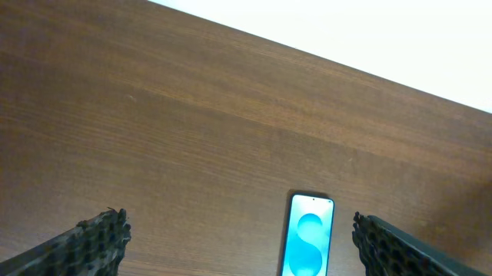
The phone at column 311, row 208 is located 343 millimetres from the end effector's fingertips.
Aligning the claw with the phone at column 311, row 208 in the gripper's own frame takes 107 millimetres to the right and 212 millimetres down.
